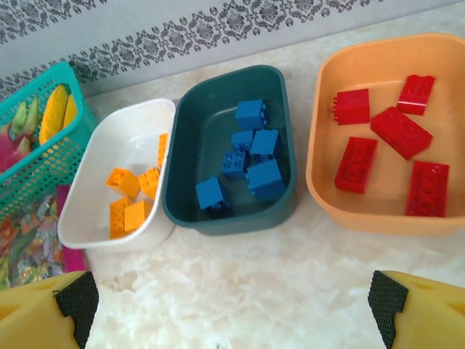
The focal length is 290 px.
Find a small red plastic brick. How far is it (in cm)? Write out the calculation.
Pixel: (352, 174)
Edge pixels: (348, 191), (363, 138)
Apparent size = sqrt((363 - 348)^2 + (191 - 138)^2) = 55 px
Real size ≈ 6.8 cm
Distance from the camera = focal length * real size / apparent size = 290 * 6.8 / 55 = 35.9 cm
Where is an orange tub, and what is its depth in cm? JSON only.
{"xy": [378, 65], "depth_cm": 37.8}
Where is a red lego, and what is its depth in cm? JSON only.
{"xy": [417, 89], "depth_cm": 35.2}
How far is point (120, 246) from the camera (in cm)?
35.1
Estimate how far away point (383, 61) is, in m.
0.372
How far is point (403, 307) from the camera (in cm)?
7.7
